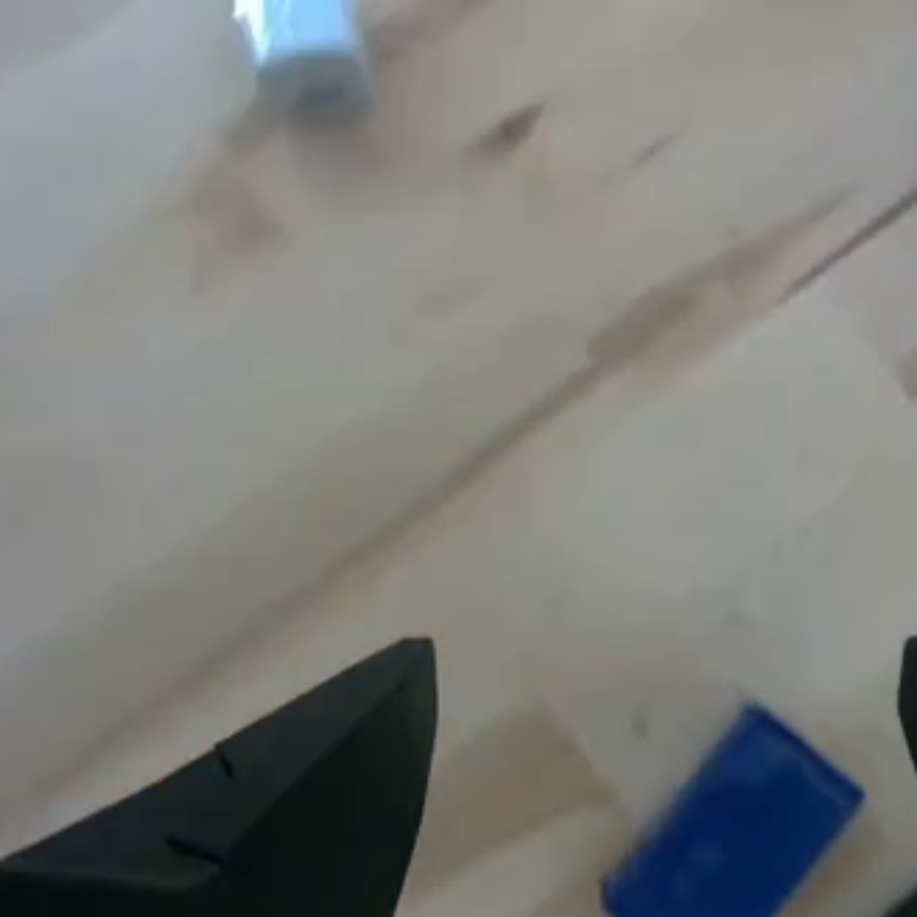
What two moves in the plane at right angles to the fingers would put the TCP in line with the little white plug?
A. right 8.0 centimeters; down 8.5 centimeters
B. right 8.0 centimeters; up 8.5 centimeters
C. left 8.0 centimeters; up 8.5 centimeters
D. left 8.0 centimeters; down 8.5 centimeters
C. left 8.0 centimeters; up 8.5 centimeters
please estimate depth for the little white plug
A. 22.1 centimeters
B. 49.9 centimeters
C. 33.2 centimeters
A. 22.1 centimeters
